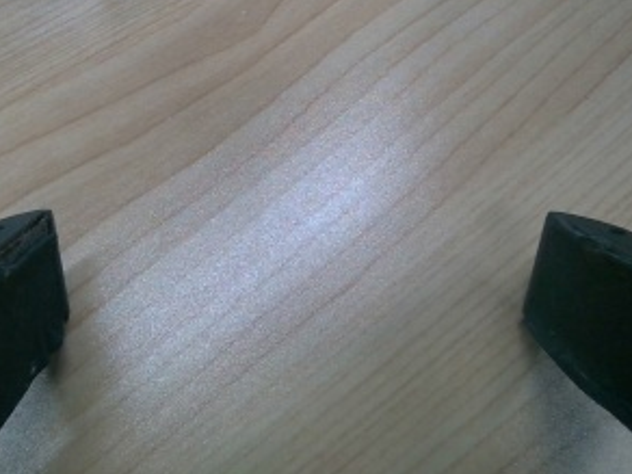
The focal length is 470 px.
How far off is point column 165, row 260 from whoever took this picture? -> About 9.9 cm
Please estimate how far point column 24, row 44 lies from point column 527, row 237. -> About 13.4 cm
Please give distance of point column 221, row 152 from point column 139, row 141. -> About 2.0 cm
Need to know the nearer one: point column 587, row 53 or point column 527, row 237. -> Point column 527, row 237
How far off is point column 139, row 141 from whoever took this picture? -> About 10.9 cm
